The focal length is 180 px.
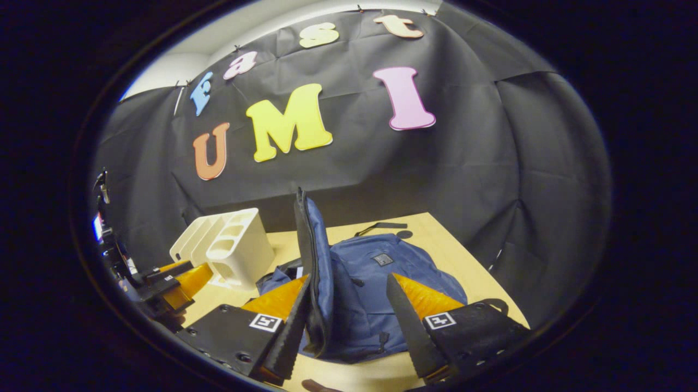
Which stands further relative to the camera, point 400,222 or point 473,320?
point 400,222

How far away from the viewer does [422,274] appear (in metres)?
0.304

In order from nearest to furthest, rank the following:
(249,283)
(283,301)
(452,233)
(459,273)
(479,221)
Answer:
(283,301)
(459,273)
(249,283)
(479,221)
(452,233)

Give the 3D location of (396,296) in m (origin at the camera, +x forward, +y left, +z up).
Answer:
(0.117, -0.038, -0.072)

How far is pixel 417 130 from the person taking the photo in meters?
0.512

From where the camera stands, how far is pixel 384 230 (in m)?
0.622

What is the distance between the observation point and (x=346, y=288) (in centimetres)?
23.6

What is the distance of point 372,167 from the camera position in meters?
0.597

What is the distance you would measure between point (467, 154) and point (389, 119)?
31.1 centimetres

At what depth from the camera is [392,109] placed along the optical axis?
19.73 inches

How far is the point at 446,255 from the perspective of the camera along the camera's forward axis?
0.410m

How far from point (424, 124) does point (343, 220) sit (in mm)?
511

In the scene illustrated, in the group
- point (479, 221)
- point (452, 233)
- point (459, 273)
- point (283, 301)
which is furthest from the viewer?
point (452, 233)

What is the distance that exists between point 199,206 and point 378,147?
105.9cm

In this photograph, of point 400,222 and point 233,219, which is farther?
point 400,222

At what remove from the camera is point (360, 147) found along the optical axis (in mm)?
579

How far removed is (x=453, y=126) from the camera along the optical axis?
47.4 cm

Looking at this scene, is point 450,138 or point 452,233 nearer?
point 450,138

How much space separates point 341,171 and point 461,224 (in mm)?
518

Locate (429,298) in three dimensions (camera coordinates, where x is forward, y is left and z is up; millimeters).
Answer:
(95, -55, -63)

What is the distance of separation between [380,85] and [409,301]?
70.6 centimetres

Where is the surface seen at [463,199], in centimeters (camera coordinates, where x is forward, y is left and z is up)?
(56.5, -44.1, 5.5)

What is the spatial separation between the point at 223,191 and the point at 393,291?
936 millimetres
